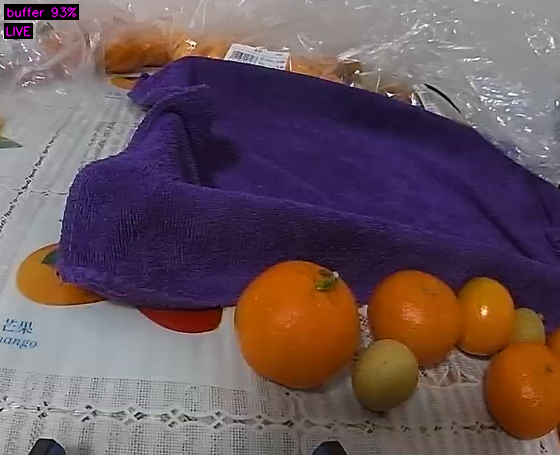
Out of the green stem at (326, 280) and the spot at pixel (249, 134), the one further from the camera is the spot at pixel (249, 134).
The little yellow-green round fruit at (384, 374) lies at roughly 13.7 cm from the camera.
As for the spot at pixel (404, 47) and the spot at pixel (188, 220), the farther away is the spot at pixel (404, 47).
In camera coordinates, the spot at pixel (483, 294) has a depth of 17.5 cm.
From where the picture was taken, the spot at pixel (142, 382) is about 12.6 cm away.
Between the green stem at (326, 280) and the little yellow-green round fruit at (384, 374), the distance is 3.8 cm.
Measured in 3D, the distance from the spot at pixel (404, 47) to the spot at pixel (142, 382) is 42.0 cm.
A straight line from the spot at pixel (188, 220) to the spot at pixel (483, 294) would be 12.8 cm long.
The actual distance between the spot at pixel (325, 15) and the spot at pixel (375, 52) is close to 6.4 cm.
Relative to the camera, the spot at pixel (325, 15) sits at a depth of 42.4 cm.
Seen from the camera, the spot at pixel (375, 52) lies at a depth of 42.7 cm.
